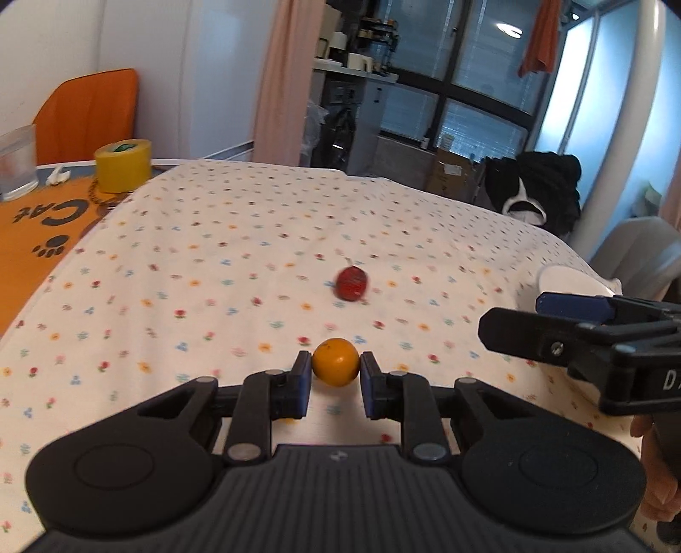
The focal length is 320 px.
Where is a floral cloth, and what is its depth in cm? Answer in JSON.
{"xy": [213, 269], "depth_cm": 23.4}
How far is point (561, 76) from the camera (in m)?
1.50
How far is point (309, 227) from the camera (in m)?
0.31
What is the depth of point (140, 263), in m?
0.20
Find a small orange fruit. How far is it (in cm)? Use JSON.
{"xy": [334, 357], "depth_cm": 14.2}
